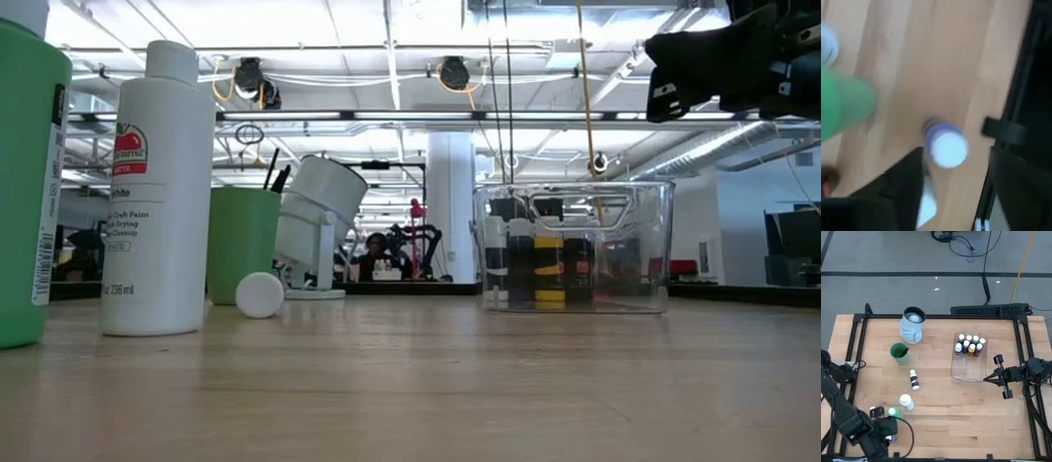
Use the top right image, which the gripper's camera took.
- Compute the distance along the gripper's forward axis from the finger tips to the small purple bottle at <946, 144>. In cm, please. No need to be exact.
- It's 4 centimeters.
